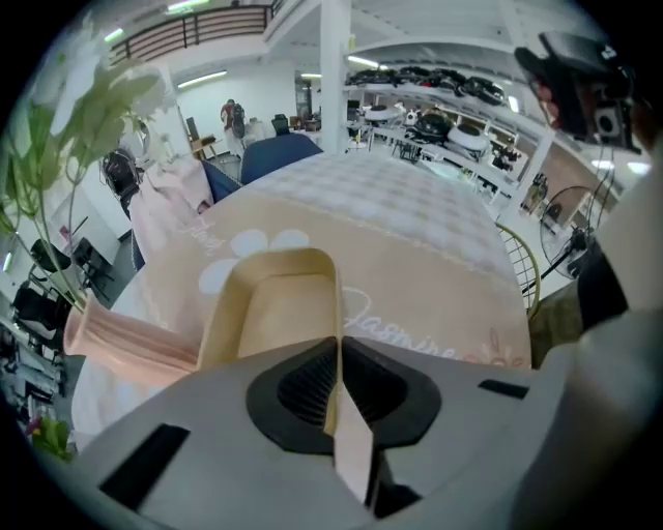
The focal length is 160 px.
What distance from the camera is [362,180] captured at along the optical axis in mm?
390

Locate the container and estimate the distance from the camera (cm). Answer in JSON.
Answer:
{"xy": [272, 310], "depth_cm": 15.9}

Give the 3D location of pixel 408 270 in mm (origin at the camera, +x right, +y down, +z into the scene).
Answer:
(105, 11, 207)

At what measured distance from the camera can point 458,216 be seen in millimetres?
305

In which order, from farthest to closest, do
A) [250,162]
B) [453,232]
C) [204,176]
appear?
[250,162]
[204,176]
[453,232]

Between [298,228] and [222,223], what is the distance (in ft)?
0.556

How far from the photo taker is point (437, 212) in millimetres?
308

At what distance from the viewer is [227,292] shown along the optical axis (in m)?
0.147

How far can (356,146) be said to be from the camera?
74.33 inches

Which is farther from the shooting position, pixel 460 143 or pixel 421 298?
pixel 460 143

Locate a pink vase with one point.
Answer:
(124,343)

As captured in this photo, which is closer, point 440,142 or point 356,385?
point 356,385

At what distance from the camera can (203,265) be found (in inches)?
8.09

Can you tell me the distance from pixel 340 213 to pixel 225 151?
513.0 cm

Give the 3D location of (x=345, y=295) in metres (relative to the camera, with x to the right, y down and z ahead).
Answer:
(0.014, 0.039, 0.183)

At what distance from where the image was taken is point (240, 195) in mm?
345

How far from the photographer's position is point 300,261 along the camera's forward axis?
0.176 metres

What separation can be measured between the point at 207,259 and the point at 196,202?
0.275 m

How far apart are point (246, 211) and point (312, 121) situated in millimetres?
3498
